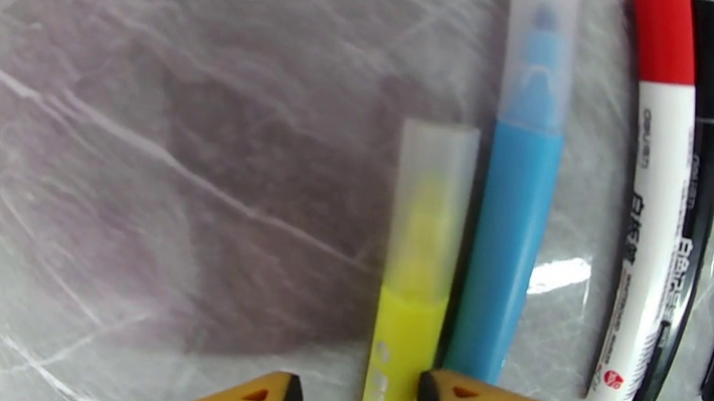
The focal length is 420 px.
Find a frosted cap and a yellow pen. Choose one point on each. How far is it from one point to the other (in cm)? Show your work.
Frosted cap: pixel (433, 185), depth ≈ 8.0 cm
Yellow pen: pixel (399, 346), depth ≈ 8.7 cm
Offset across the image ≈ 3.6 cm
Depth offset = 8.7 − 8.0 = 0.7 cm
Distance = √(offset across the image² + depth offset²) = √(3.6² + 0.7²) = 3.7 cm
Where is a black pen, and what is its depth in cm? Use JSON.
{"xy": [703, 194], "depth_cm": 8.1}
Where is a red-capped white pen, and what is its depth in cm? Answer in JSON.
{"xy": [659, 164], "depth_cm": 7.9}
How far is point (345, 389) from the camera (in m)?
0.11
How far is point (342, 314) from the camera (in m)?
0.10
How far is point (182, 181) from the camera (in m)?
0.09
